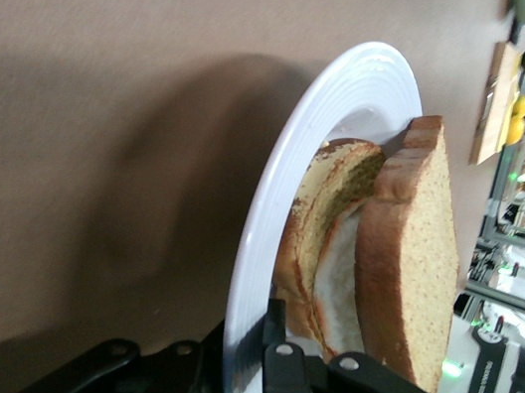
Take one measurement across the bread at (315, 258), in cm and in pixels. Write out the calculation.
Real size ≈ 10.2 cm
Opposite edges: (295, 333), (349, 139)
Size in pixels = √((349 − 295)² + (333 − 139)²) = 201 px
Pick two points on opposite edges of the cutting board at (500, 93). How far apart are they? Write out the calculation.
Real size ≈ 24.2 cm
Opposite edges: (485, 159), (512, 44)
Size in pixels = √((512 − 485)² + (159 − 44)²) = 118 px
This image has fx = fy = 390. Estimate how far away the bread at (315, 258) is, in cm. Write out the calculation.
Depth = focal length × real size ÷ size in pixels = 390 × 10.2 ÷ 201 = 19.8 cm
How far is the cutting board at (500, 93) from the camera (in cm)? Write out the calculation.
Depth = focal length × real size ÷ size in pixels = 390 × 24.2 ÷ 118 = 80.0 cm
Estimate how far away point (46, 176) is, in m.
0.119
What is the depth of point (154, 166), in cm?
15.2
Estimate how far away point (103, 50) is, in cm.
12.4
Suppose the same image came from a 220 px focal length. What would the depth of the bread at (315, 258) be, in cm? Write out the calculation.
Depth = focal length × real size ÷ size in pixels = 220 × 10.2 ÷ 201 = 11.2 cm
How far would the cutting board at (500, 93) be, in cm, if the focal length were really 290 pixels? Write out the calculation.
Depth = focal length × real size ÷ size in pixels = 290 × 24.2 ÷ 118 = 59.5 cm
